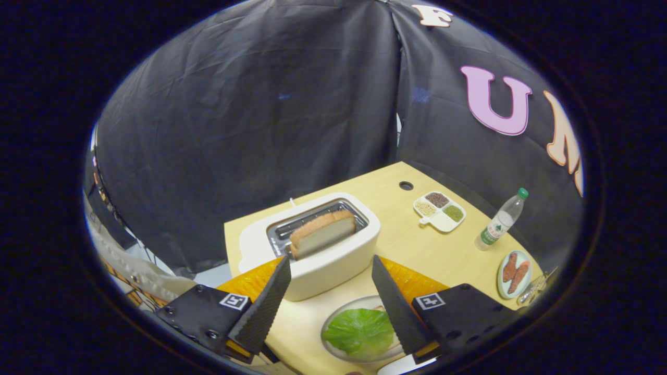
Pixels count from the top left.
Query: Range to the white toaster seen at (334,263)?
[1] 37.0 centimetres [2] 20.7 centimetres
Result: [2]
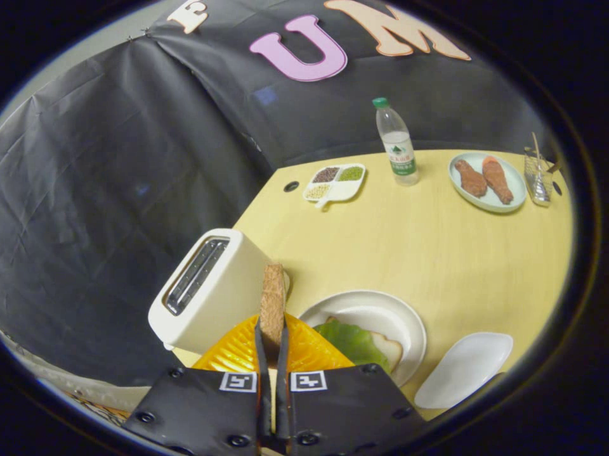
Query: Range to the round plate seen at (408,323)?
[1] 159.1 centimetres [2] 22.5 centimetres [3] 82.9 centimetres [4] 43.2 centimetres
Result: [2]
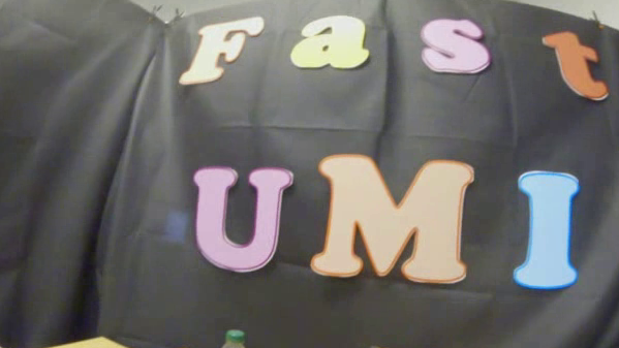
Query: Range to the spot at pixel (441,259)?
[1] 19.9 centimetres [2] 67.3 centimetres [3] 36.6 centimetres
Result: [2]
